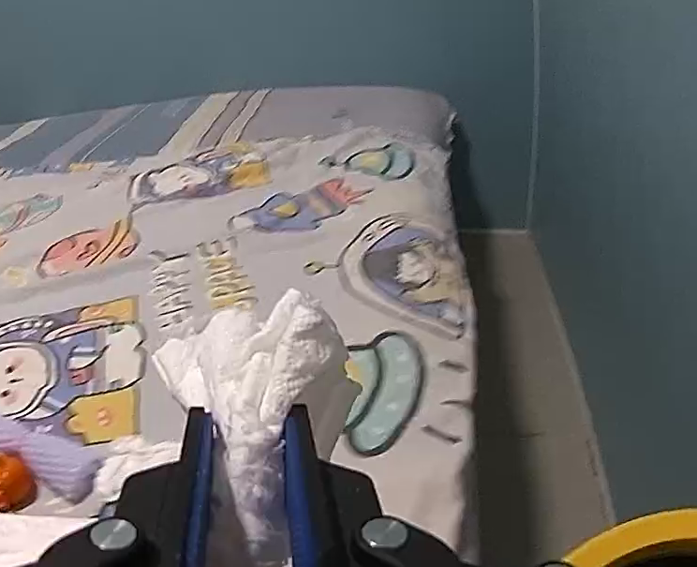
How far are the point at [338, 233] and the point at [120, 118] from each other in inches? Just the number. Answer: 42.7
Estimate the camera's range to the point at [651, 450]. Use inches. Just the number. Answer: 30.0
Say the depth of the point at [554, 365]. Use inches. Just the number. Answer: 48.8
So how far away from us is the point at [88, 297] in this picture in inches? Just the number. Answer: 26.4
Please report the distance between the lens and the point at [380, 140]. Use inches. Just the number. Answer: 42.6
Distance of the point at [283, 275] from the lens in inches? Just the number. Answer: 27.0
Compare the depth of the point at [120, 118] and the point at [338, 233]; which is closer to the camera? Answer: point at [338, 233]
